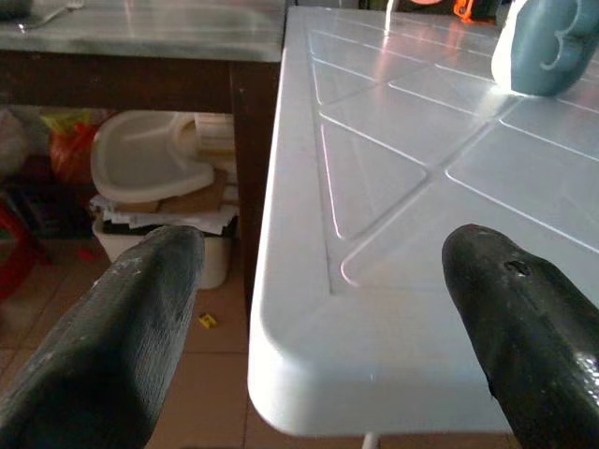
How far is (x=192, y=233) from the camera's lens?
3.78 inches

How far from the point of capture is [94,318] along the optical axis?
6.2 cm

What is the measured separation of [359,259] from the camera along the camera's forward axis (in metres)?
0.156

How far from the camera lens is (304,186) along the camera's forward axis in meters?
0.200

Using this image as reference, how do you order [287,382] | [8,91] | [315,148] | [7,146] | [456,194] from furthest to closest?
1. [7,146]
2. [8,91]
3. [315,148]
4. [456,194]
5. [287,382]

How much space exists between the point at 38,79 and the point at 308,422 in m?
0.558

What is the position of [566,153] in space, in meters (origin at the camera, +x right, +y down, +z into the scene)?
(0.175, -0.046, 0.253)

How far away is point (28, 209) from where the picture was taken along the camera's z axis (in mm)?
1067

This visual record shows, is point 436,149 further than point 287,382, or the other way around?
point 436,149

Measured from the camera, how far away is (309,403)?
0.118 m

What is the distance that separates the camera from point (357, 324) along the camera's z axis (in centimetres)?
12.7

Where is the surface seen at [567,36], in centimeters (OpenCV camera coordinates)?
(20.7, -14.7, 29.8)

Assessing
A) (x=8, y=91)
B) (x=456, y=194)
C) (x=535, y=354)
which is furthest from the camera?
(x=8, y=91)

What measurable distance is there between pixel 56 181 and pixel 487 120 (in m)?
1.115

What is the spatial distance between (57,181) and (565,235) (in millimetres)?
1188

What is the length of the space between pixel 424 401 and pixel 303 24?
56.1cm

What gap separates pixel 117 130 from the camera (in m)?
1.050

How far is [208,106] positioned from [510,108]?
0.365 metres

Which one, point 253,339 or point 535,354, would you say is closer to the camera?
point 535,354

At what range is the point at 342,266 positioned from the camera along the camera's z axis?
15.2 cm

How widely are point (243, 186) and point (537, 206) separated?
17.73 inches

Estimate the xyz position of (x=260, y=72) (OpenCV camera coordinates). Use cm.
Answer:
(-5.4, -18.5, 46.7)
